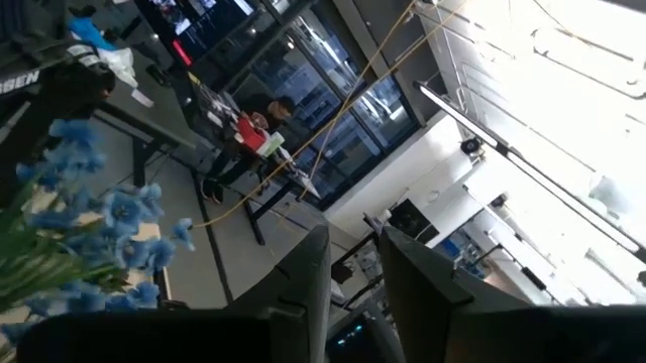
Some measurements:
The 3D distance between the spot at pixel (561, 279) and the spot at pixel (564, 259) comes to 27 centimeters.
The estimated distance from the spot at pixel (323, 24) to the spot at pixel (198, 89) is 170 centimeters.
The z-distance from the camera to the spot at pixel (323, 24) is 349 centimeters.
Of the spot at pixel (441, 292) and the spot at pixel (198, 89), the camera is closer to the spot at pixel (441, 292).
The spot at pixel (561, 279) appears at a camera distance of 420 centimeters.
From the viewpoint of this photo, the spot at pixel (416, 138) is 484 centimeters away.
